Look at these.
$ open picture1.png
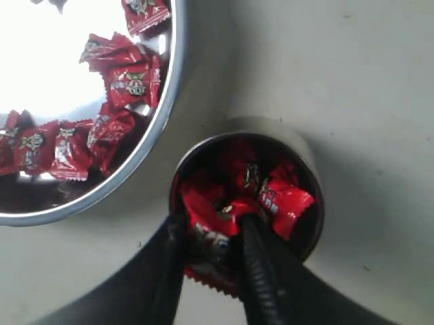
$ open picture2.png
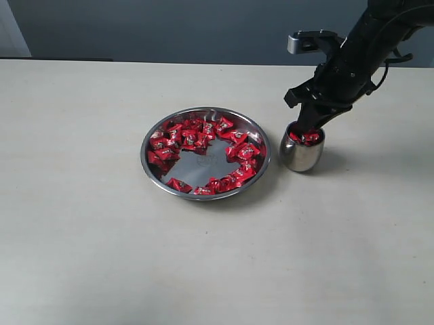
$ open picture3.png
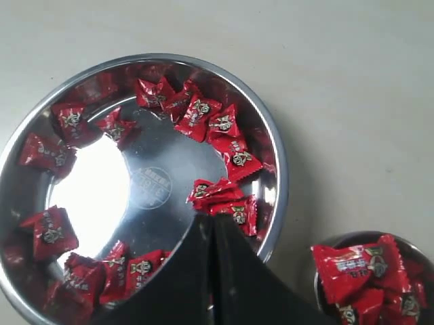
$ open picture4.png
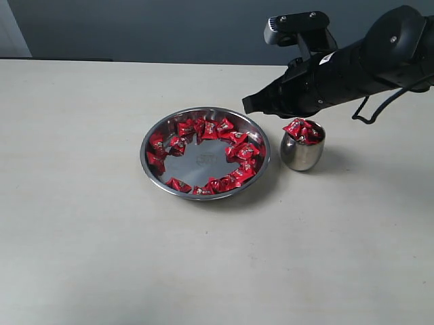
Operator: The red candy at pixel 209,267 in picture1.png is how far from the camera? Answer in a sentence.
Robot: The red candy at pixel 209,267 in picture1.png sits about 106 millimetres away.
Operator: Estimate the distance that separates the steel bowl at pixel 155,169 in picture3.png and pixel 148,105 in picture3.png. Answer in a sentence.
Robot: I'd say 63 millimetres.
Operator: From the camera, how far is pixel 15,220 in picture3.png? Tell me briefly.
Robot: Close to 271 millimetres.
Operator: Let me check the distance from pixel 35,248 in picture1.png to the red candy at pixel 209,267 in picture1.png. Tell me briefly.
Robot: About 209 millimetres apart.
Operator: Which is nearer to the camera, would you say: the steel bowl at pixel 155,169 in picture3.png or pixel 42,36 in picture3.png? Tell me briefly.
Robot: the steel bowl at pixel 155,169 in picture3.png
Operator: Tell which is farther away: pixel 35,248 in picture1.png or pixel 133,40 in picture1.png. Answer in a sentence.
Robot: Pixel 35,248 in picture1.png sits farther back.
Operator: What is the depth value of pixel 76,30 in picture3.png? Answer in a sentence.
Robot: Pixel 76,30 in picture3.png sits about 375 millimetres away.
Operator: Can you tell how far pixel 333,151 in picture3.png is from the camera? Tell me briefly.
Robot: 289 millimetres from the camera.
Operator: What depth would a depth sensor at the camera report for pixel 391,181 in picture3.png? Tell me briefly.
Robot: 273 millimetres.
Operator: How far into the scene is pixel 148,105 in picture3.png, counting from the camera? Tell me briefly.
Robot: Close to 317 millimetres.
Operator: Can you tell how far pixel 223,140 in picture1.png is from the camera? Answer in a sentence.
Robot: The depth is 156 millimetres.
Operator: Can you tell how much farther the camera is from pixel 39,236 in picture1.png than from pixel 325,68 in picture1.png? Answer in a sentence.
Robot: Pixel 39,236 in picture1.png sits 56 millimetres further back.
